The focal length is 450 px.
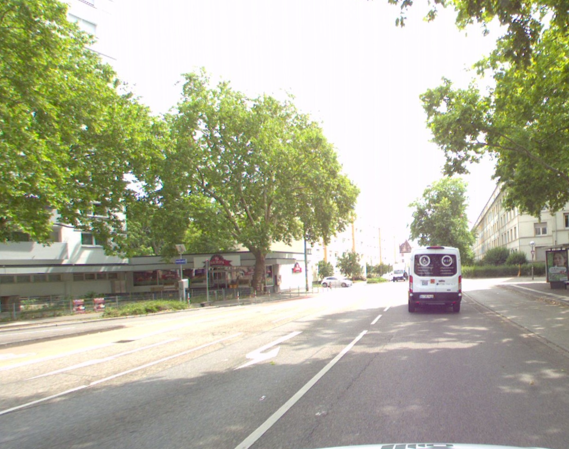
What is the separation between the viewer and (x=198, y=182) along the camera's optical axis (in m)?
46.7

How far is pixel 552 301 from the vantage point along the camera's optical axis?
54.9ft

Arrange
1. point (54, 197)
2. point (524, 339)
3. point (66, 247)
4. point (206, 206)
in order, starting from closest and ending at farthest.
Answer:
point (524, 339), point (54, 197), point (206, 206), point (66, 247)

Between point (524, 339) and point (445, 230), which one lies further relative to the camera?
point (445, 230)

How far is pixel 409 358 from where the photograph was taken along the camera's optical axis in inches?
301

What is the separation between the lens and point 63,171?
1114 inches

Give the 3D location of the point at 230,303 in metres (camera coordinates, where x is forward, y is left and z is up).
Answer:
(31.40, 3.23, -5.21)

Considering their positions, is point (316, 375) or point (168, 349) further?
point (168, 349)

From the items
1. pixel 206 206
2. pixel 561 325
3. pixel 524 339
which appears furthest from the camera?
pixel 206 206

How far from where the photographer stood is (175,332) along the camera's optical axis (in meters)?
15.5

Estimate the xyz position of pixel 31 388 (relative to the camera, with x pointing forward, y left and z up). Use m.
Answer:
(8.10, 3.74, -2.58)

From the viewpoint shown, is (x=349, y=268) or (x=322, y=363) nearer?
(x=322, y=363)

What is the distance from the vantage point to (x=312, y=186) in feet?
119

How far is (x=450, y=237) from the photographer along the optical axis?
223 ft

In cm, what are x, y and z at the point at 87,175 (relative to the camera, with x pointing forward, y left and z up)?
(3778, 1314, 320)

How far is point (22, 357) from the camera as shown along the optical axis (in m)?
12.1

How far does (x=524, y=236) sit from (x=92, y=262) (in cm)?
4666

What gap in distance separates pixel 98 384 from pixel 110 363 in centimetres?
222

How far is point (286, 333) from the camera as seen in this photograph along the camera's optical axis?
12.2 m

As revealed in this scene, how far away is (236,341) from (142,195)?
109ft

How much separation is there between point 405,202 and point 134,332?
61.3 m

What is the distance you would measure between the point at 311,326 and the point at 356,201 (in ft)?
86.9

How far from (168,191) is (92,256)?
10113 mm
